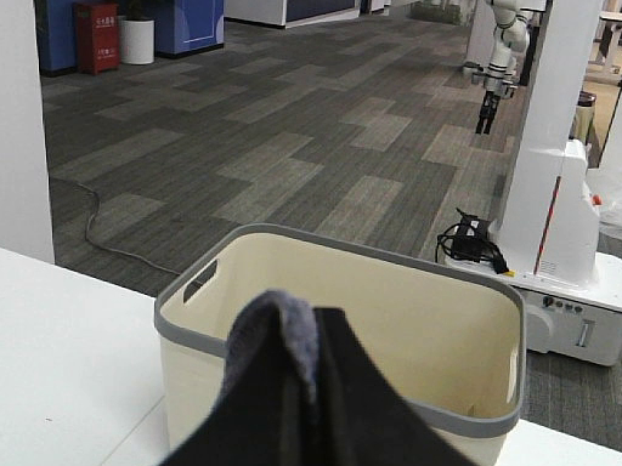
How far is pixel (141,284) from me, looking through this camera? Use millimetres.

Approximately 2279 mm.

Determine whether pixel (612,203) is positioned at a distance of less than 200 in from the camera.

yes

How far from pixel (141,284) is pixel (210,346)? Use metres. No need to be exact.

Approximately 1.80 m.

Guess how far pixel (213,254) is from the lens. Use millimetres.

I'd estimate 719 mm.

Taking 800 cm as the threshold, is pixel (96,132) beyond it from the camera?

no

